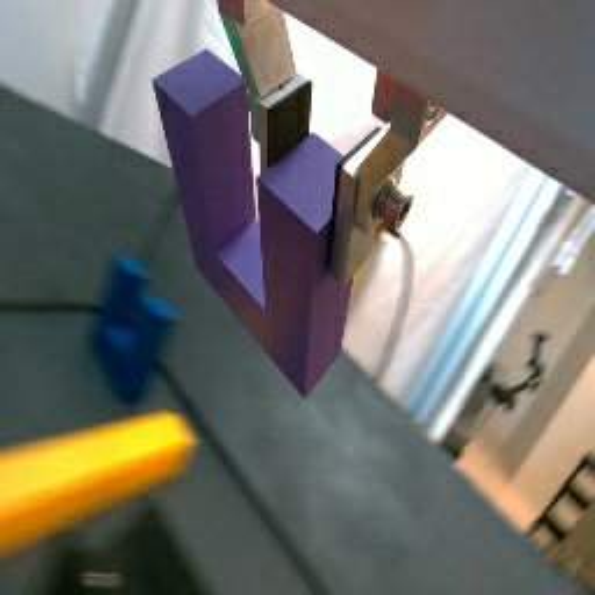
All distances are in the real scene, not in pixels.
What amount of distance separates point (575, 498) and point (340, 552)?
5.836 ft

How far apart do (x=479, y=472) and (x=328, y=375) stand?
2282 millimetres

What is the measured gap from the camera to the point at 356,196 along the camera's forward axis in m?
0.11

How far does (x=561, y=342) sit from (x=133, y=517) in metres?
2.55

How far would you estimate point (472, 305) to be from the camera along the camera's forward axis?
51.4 cm

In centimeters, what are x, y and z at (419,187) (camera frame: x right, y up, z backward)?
(20.1, 13.2, -56.4)

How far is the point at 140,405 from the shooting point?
45.4cm

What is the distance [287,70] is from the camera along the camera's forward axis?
5.14 inches

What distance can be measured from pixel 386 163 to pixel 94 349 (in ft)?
1.54

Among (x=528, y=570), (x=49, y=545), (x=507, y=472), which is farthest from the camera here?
(x=507, y=472)

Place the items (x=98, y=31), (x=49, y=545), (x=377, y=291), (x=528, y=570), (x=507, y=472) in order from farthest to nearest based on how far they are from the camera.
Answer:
(x=507, y=472)
(x=98, y=31)
(x=377, y=291)
(x=528, y=570)
(x=49, y=545)

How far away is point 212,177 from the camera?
6.84 inches

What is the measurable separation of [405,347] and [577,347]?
211.5cm

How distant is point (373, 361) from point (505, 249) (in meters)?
0.23

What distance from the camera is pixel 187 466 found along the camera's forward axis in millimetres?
428

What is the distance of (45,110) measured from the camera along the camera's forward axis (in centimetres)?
48.2

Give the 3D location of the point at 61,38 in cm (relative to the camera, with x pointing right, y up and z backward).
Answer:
(-57.7, 49.6, -90.9)

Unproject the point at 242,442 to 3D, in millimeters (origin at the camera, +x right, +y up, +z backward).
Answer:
(-63, -142, -481)

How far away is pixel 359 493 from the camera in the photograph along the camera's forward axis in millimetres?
453

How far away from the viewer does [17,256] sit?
0.45 metres

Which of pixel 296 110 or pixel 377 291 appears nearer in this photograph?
pixel 296 110

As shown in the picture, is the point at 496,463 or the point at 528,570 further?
the point at 496,463

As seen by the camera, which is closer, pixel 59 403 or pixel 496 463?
pixel 59 403
